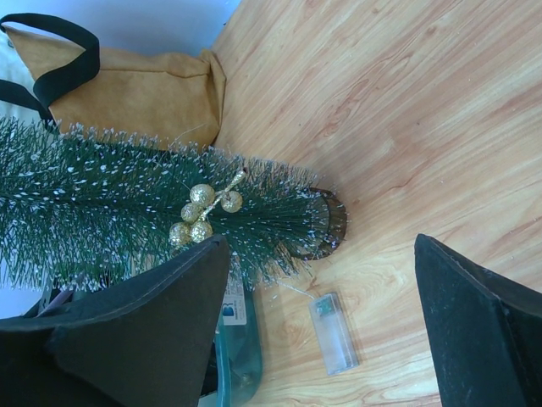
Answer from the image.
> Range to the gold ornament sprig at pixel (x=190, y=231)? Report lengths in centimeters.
22.5
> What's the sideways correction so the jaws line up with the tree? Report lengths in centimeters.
13.1 left
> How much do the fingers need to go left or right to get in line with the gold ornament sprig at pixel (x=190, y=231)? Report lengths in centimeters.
7.5 left
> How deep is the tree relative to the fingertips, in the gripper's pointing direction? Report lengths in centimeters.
5.1
